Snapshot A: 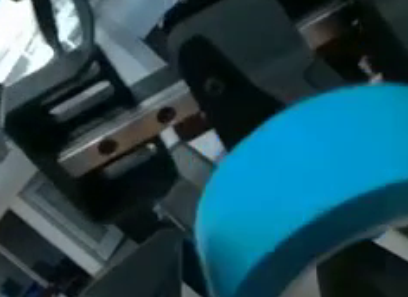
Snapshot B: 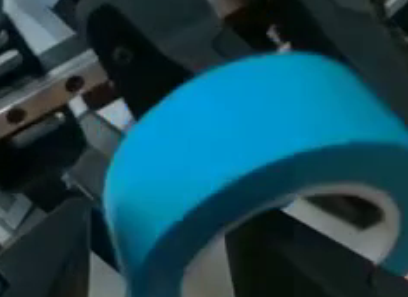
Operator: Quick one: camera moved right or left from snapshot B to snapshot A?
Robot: Left.
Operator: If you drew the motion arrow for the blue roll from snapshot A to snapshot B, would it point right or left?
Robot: Left.
